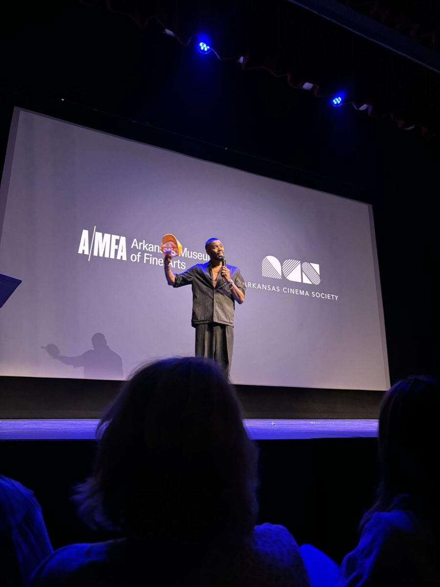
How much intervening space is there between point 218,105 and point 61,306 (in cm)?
294

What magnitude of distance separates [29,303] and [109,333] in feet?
2.53

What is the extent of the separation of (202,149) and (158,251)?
141 cm

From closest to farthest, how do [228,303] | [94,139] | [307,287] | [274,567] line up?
[274,567]
[228,303]
[94,139]
[307,287]

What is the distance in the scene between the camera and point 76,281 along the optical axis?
13.4ft

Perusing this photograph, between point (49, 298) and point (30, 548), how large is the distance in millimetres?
3502

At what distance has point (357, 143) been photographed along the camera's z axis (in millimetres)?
5996

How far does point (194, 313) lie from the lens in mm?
3533

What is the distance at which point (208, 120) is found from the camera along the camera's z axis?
16.5ft

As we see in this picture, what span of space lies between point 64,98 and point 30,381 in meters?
2.81

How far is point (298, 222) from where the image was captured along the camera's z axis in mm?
5344

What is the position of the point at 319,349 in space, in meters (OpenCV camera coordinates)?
(1.19, 0.68, 5.10)

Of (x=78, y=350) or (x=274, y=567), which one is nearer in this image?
(x=274, y=567)

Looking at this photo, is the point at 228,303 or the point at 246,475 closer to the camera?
the point at 246,475

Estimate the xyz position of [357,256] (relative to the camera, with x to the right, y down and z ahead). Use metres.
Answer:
(1.83, -0.50, 5.65)

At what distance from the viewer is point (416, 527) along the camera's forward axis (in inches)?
27.6

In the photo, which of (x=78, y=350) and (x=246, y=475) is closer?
(x=246, y=475)

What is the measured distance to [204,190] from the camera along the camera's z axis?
16.0 feet

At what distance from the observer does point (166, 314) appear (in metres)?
4.46

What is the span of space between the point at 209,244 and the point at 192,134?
1998 mm

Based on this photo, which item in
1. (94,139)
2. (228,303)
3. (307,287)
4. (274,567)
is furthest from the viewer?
(307,287)

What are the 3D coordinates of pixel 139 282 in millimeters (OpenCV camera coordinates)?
(-823, -113, 4355)

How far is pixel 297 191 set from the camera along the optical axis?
17.9 ft
